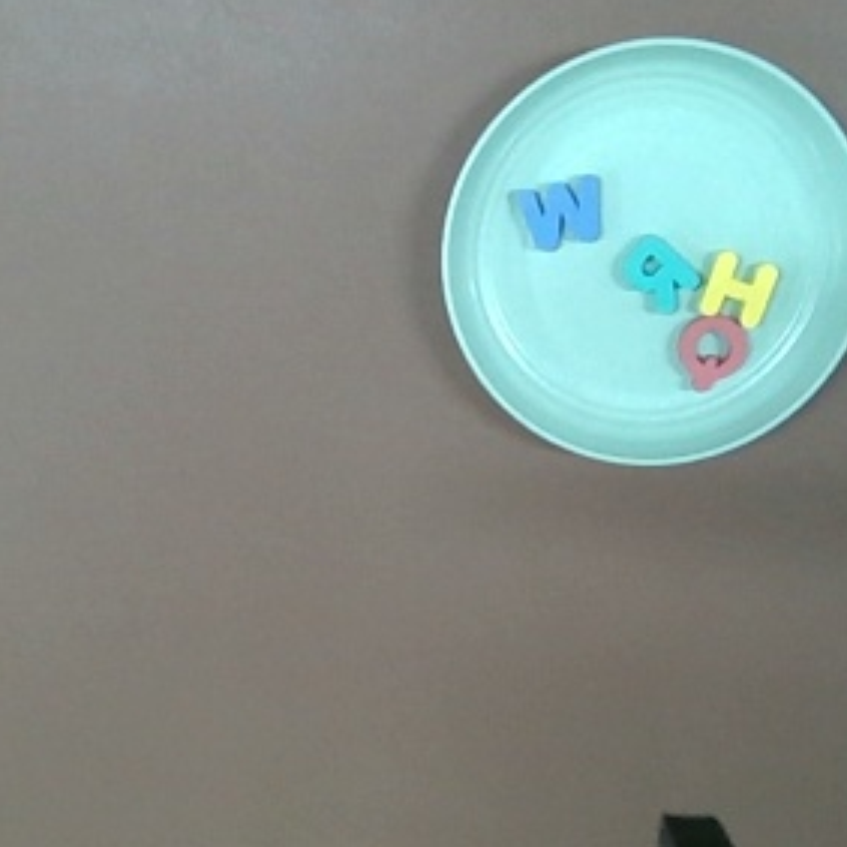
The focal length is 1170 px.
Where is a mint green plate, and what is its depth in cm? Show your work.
Position in the image: (713, 157)
Opposite edges: (657, 40), (657, 464)
Size in the image = 464 - 40 = 424 px
Physical size ~ 19.8 cm
Distance from the camera = focal length * physical size / size in the image = 1170 * 19.8 / 424 = 54.6 cm
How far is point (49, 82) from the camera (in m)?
0.577
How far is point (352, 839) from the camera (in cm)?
67.5
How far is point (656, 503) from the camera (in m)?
0.604
